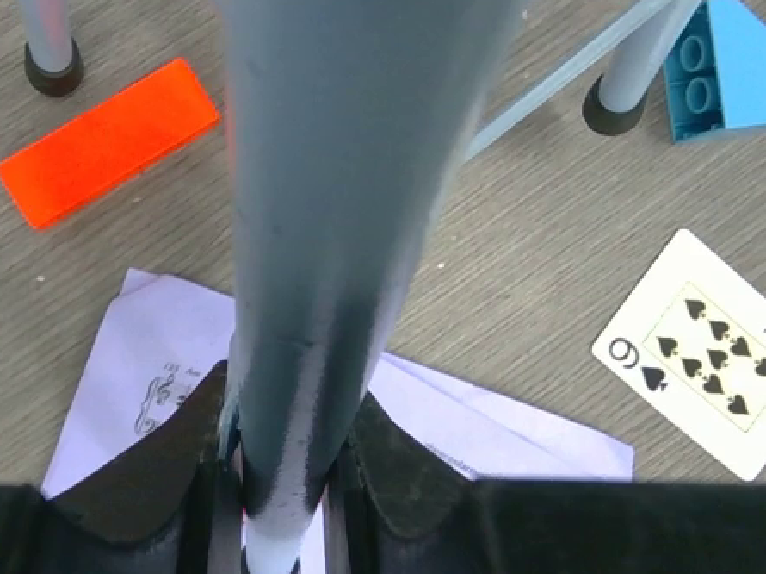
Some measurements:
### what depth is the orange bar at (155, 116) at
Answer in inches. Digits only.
10.4

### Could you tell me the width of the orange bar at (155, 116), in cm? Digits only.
2.8

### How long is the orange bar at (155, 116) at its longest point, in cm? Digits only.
7.6

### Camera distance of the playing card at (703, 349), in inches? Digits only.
11.6

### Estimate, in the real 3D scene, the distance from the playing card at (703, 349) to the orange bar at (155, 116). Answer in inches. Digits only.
9.1

